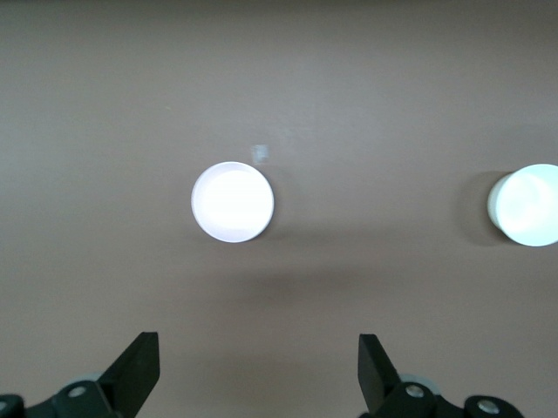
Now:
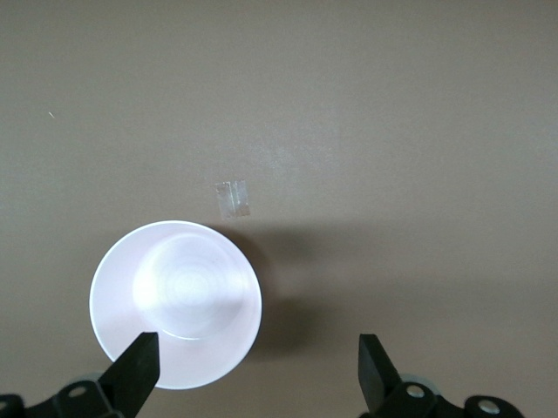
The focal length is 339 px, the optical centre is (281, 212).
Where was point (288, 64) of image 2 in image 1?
[291, 83]
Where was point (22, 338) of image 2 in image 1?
[151, 222]
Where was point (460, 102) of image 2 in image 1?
[383, 105]
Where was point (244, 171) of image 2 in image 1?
[266, 140]
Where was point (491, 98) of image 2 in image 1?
[399, 104]
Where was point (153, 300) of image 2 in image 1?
[217, 206]
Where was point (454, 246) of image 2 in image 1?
[376, 183]
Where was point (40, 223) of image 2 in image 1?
[161, 164]
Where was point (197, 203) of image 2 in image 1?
[241, 156]
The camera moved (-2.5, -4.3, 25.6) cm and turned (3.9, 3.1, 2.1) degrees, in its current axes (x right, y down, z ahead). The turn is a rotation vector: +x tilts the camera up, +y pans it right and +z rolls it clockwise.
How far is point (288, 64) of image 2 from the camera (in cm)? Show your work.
In image 1: (291, 83)
Lens distortion: small
Corrected for the turn = (291, 83) rotated by (-3.9, -3.1, -2.1) degrees = (268, 109)
Parallax in y = 109 − 64 = 45 px
Pixels from centre = 109 − 212 = -103 px
Depth = (focal length × move down − pixels from centre × move ahead) / parallax = (339 × (-4.3) − (-103) × 25.6) / 45 = (-1457.7 − (-2636.8)) / 45 = 1179.1 / 45 = 26.2 cm
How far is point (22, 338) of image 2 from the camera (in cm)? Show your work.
In image 1: (151, 222)
Lens distortion: small
Corrected for the turn = (151, 222) rotated by (-3.9, -3.1, -2.1) degrees = (130, 251)
Parallax in x = 130 − 22 = 108 px
Pixels from centre = 130 − 281 = -151 px
Depth = (focal length × move right − pixels from centre × move ahead) / parallax = (339 × (-2.5) − (-151) × 25.6) / 108 = (-847.5 − (-3865.6)) / 108 = 3018.1 / 108 = 27.9 cm
